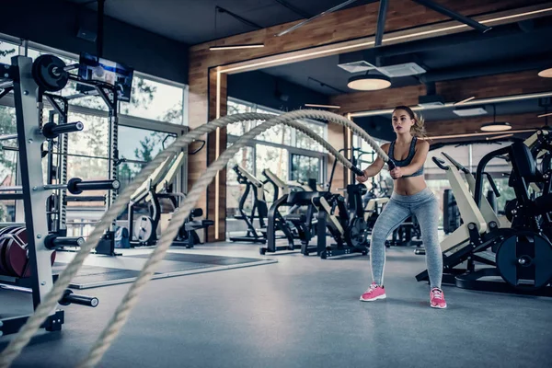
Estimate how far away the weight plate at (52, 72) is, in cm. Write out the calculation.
Opposite edges: (50, 54), (50, 91)
Real size ≈ 18.1 cm
Apparent size = 91 - 54 = 37 px
Focal length ≈ 490 px
Distance from the camera = focal length * real size / apparent size = 490 * 18.1 / 37 = 239.7 cm
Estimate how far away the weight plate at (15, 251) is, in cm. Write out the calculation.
Opposite edges: (16, 227), (20, 276)
Real size ≈ 29.5 cm
Apparent size = sqrt((20 - 16)^2 + (276 - 227)^2) = 49 px
Distance from the camera = focal length * real size / apparent size = 490 * 29.5 / 49 = 295.0 cm
